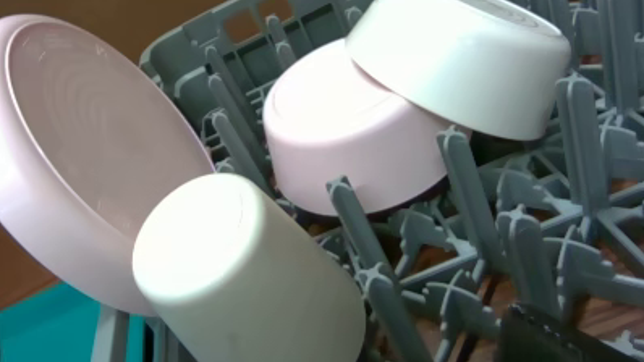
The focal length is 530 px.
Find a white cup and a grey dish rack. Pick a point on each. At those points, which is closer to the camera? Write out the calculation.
White cup: pixel (251, 293), depth ≈ 17.9 cm
Grey dish rack: pixel (635, 186), depth ≈ 24.9 cm
Comparison: 17.9 < 24.9
Closer to the camera: white cup
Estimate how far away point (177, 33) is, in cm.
45.8
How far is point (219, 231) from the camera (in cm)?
18.5
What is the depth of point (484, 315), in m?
0.234
